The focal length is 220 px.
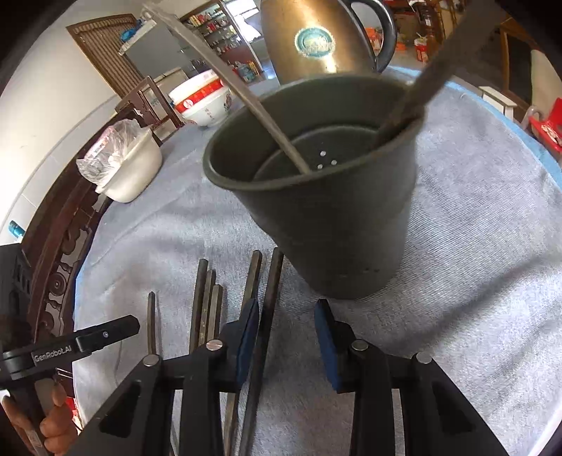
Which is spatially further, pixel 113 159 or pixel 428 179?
pixel 113 159

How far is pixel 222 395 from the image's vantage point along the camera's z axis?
4.68 inches

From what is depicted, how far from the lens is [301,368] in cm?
11.3

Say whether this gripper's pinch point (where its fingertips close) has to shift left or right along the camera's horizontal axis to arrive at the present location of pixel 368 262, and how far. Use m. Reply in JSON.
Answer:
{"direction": "right", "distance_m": 0.033}

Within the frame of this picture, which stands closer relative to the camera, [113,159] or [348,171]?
[348,171]

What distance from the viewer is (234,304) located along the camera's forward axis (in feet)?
0.504

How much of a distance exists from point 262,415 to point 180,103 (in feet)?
1.548

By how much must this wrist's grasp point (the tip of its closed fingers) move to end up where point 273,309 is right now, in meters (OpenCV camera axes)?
(-0.008, 0.005, 0.011)

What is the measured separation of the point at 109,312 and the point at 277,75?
0.436 m

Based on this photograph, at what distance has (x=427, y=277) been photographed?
0.110 meters

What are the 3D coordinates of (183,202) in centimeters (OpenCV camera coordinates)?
(-13.4, -6.0, 26.0)

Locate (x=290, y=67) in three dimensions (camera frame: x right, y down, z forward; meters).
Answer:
(0.008, -0.251, 0.223)

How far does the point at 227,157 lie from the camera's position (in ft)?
0.266

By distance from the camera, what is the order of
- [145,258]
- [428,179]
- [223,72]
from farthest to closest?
[145,258]
[428,179]
[223,72]

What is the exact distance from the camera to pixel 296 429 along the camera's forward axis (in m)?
0.093

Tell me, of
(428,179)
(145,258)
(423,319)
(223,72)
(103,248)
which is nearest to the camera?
(223,72)

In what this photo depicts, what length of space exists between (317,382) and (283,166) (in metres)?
0.121

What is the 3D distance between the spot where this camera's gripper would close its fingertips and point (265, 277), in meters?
0.034

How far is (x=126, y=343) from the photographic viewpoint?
0.179 metres

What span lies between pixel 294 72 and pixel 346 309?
0.987 ft

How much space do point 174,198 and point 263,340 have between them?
246mm

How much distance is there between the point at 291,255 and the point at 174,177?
322 mm

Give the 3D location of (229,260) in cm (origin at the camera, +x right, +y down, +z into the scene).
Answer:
(-4.6, 1.1, 17.7)

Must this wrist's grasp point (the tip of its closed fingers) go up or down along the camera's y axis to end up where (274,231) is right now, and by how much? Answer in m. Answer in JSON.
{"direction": "up", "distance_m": 0.042}

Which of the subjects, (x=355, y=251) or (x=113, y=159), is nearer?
(x=355, y=251)

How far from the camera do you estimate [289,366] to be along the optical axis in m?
0.117

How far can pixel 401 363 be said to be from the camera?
0.065 metres
